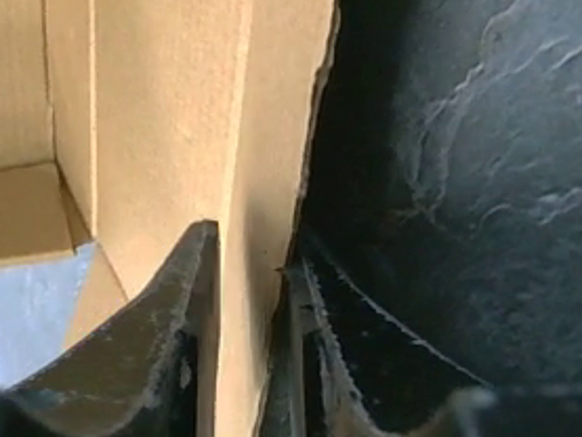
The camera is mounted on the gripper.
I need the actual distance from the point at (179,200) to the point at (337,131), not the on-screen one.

About 2.9 inches.

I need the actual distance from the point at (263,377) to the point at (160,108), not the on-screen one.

About 2.8 inches.

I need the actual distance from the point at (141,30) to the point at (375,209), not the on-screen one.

About 3.5 inches.

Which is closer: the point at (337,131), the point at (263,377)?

The point at (337,131).

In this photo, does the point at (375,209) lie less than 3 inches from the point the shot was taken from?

No.

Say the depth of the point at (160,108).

About 7.6 inches.

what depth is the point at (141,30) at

About 7.6 inches.

